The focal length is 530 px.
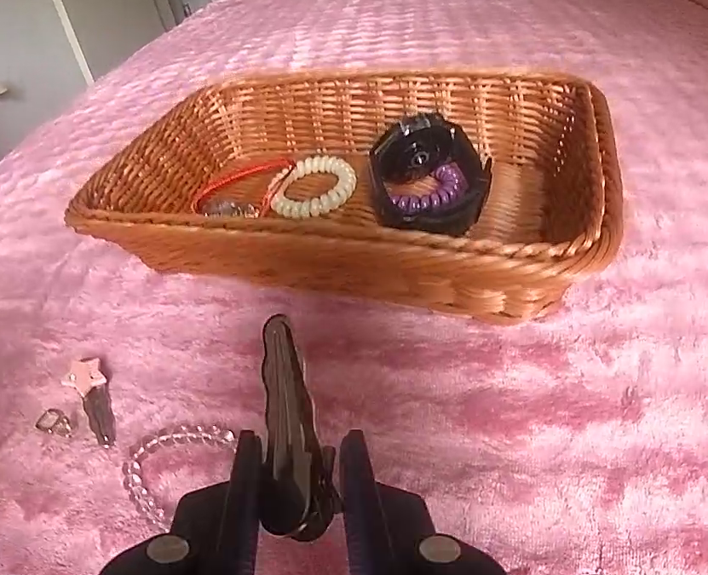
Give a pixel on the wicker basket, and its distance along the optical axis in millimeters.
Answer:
(484, 281), 198 millimeters

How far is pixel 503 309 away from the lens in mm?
225

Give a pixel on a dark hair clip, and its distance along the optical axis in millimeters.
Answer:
(287, 396), 123 millimeters

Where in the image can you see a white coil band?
(313, 187)

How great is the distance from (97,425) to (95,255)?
155mm

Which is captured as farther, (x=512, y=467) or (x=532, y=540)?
(x=512, y=467)

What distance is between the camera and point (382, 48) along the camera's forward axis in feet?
1.86

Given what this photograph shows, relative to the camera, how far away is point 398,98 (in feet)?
1.11

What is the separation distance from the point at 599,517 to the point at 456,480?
55 mm

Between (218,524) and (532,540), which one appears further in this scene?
(532,540)

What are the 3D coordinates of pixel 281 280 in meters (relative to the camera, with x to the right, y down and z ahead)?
(-0.037, -0.004, 0.267)

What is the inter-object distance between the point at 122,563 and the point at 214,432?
14.7 cm

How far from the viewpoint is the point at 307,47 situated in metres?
0.62

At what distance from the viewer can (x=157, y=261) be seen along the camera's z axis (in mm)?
290

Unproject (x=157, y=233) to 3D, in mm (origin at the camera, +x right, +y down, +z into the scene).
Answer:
(-92, -26, 234)

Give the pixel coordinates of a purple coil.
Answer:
[428, 179]

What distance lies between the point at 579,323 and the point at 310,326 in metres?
0.13

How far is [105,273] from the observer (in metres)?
0.32

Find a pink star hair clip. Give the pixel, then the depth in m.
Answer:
(92, 400), 0.232 m

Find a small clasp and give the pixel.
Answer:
[54, 422]

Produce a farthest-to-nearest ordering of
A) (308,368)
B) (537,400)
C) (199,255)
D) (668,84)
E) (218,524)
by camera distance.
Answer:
(668,84) > (199,255) > (308,368) > (537,400) > (218,524)

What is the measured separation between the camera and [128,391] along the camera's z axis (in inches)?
9.31

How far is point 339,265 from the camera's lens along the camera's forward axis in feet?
0.76
